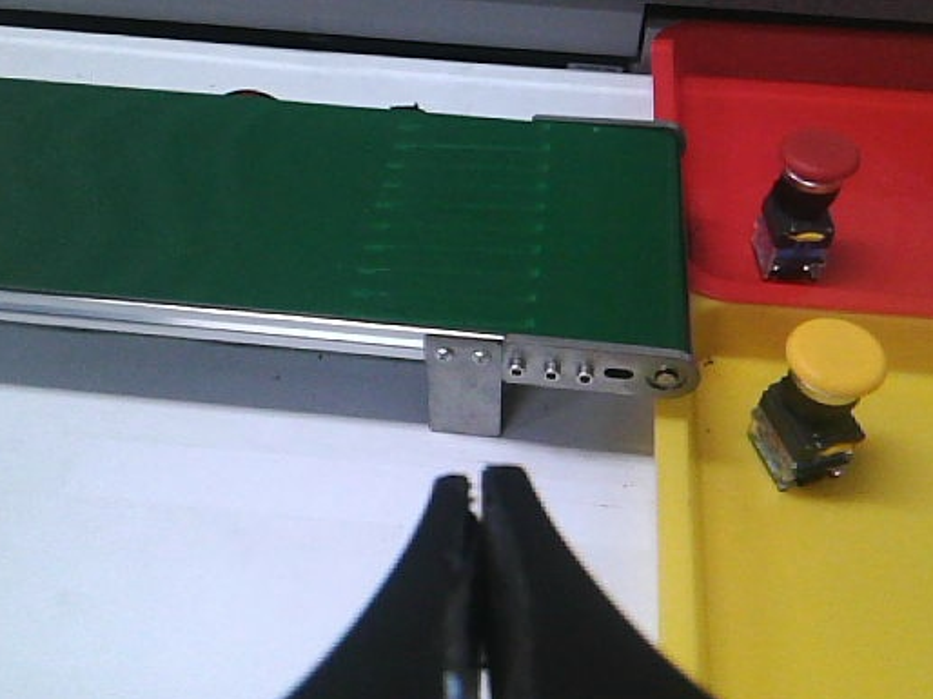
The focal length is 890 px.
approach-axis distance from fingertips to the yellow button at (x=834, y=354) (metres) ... 0.223
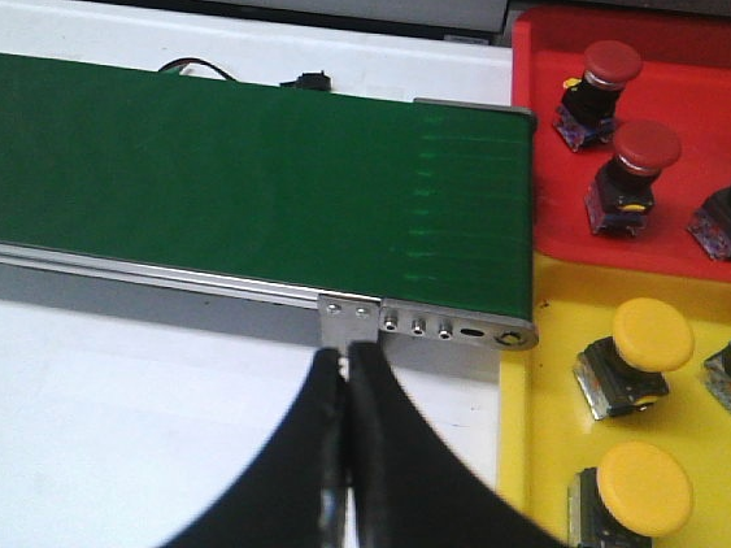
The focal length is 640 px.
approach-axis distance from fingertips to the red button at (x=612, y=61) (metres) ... 0.334
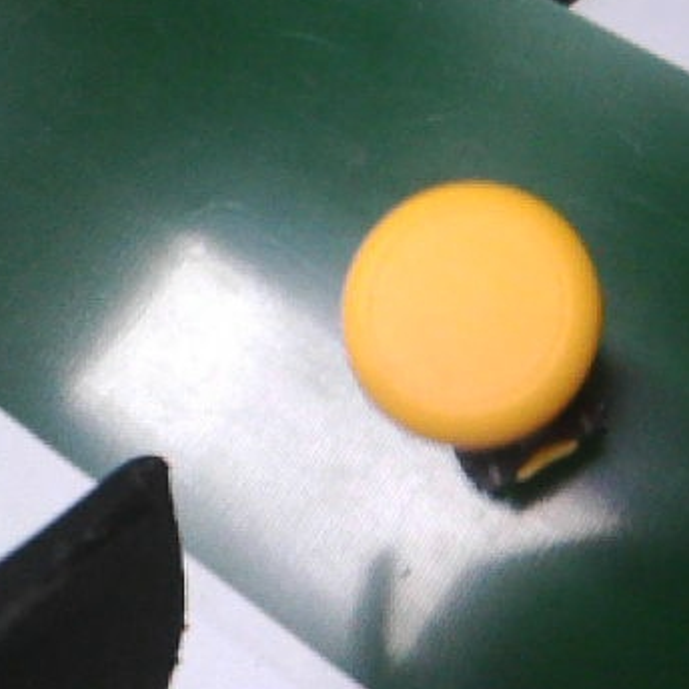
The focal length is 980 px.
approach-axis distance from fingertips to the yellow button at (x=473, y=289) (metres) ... 0.036
